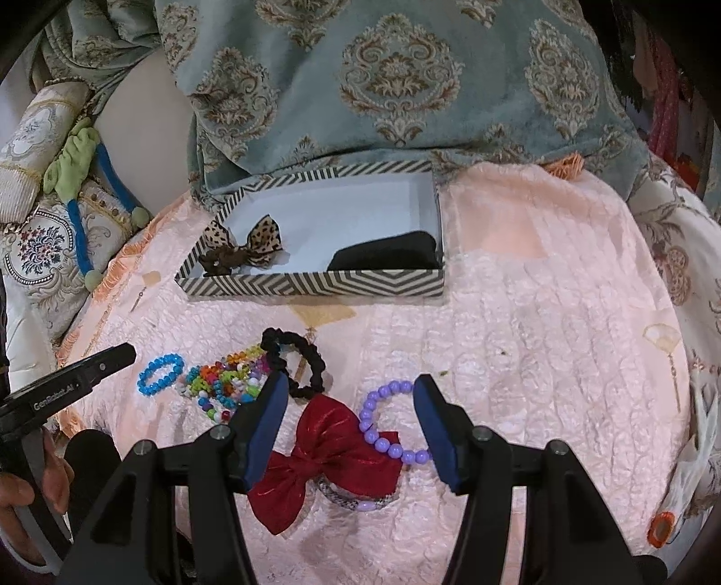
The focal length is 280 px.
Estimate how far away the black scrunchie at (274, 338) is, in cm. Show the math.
Actual size ≈ 3.9 cm
Edge pixels: (275, 371), (317, 349)
Size in pixels = √((317 − 275)² + (371 − 349)²) = 47 px
Depth = focal length × actual size ÷ size in pixels = 280 × 3.9 ÷ 47 = 23.2 cm
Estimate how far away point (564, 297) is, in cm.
20.5
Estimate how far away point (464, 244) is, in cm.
27.8
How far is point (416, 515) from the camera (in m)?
0.133
